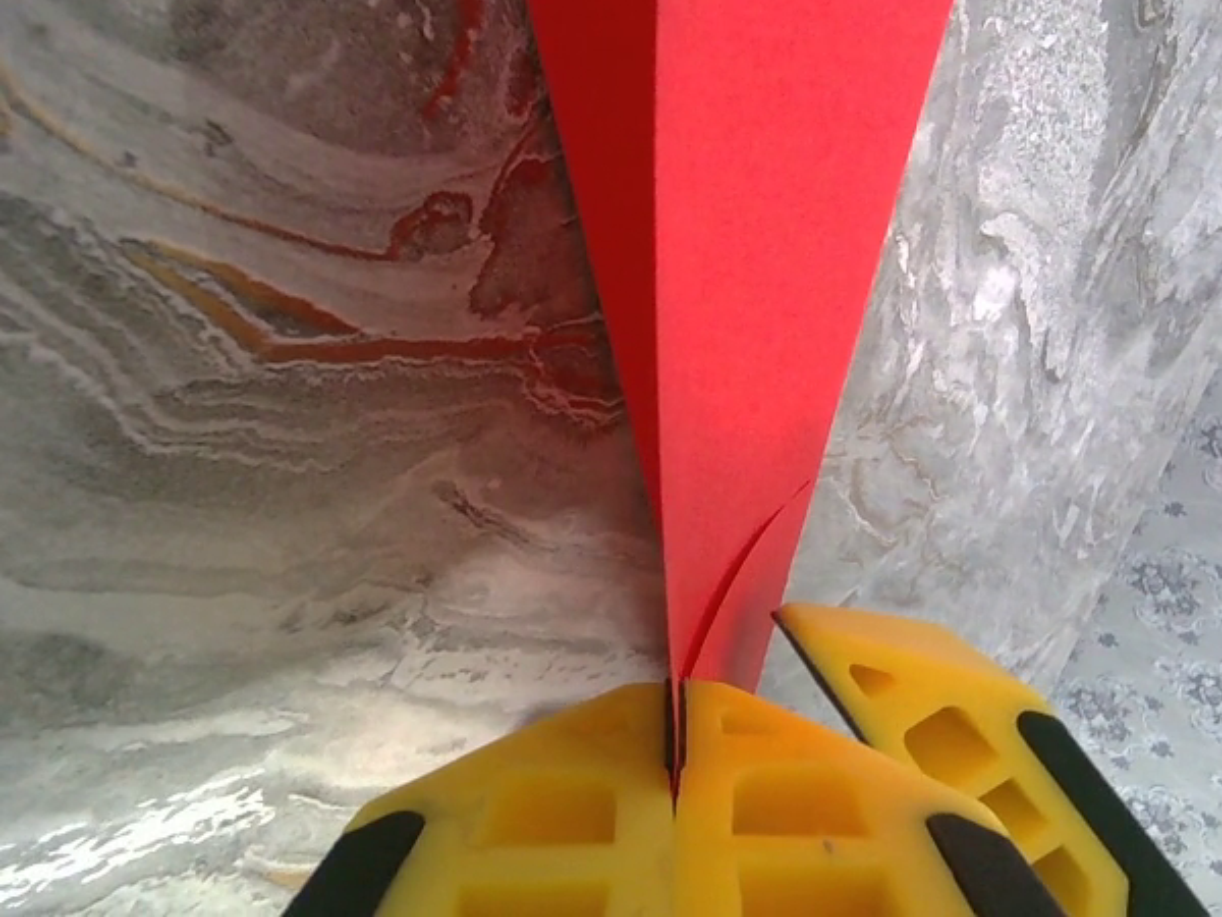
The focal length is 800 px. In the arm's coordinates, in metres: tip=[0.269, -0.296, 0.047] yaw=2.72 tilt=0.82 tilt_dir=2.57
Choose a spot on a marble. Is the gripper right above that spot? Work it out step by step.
Marble: pixel (328, 534)
Where the gripper would land: (498, 590)
Error right in the picture ~ -0.021 m
Error up in the picture ~ 0.021 m
Picture right, in the arm's axes = (cos(yaw), sin(yaw)) = (cos(2.72), sin(2.72)) = (-0.912, 0.409)
Picture up, in the arm's axes = (-sin(yaw), cos(yaw)) = (-0.409, -0.912)
Move = error right * picture right + error up * picture up = -0.021 * (-0.912, 0.409) + 0.021 * (-0.409, -0.912) = (0.011, -0.028) m
Target = tip + move = (0.269, -0.296) + (0.011, -0.028) = (0.280, -0.324) m
Length of the move = sqrt(0.011**2 + (-0.028)**2) = 0.030 m
Lined up (within 0.02 m)? 0.030 >= 0.02, so no
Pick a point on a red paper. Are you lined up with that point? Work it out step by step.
Red paper: pixel (740, 82)
Where the gripper would land: (498, 590)
Error right in the picture ~ 0.035 m
Error up in the picture ~ 0.063 m
Picture right, in the arm's axes = (cos(yaw), sin(yaw)) = (cos(2.72), sin(2.72)) = (-0.912, 0.409)
Picture up, in the arm's axes = (-sin(yaw), cos(yaw)) = (-0.409, -0.912)
Move = error right * picture right + error up * picture up = 0.035 * (-0.912, 0.409) + 0.063 * (-0.409, -0.912) = (-0.058, -0.043) m
Target = tip + move = (0.269, -0.296) + (-0.058, -0.043) = (0.211, -0.339) m
Length of the move = sqrt((-0.058)**2 + (-0.043)**2) = 0.072 m
Lined up (within 0.02 m)? 0.072 >= 0.02, so no
